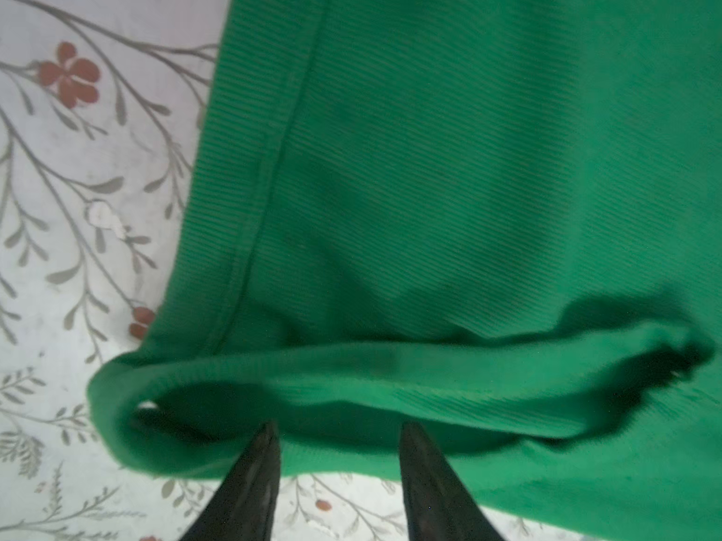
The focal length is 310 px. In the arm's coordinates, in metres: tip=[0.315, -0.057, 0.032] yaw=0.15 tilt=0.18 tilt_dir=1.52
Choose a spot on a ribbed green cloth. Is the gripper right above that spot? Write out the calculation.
Ribbed green cloth: pixel (499, 241)
Spot straight below the gripper: (339, 398)
Error right in the picture ≈ 0.052 m
Error up in the picture ≈ 0.053 m
Picture right, in the arm's axes = (cos(yaw), sin(yaw)) = (cos(0.15), sin(0.15)) = (0.989, 0.149)
Picture up, in the arm's axes = (-sin(yaw), cos(yaw)) = (-0.149, 0.989)
Move = error right · picture right + error up · picture up = 0.052 · (0.989, 0.149) + 0.053 · (-0.149, 0.989) = (0.044, 0.060) m
Goal = tip + move = (0.315, -0.057) + (0.044, 0.060) = (0.359, 0.003) m
Length of the move = √(0.044² + 0.060²) = 0.074 m
Lined up (within 0.02 m)? 0.074 ≥ 0.02, so no
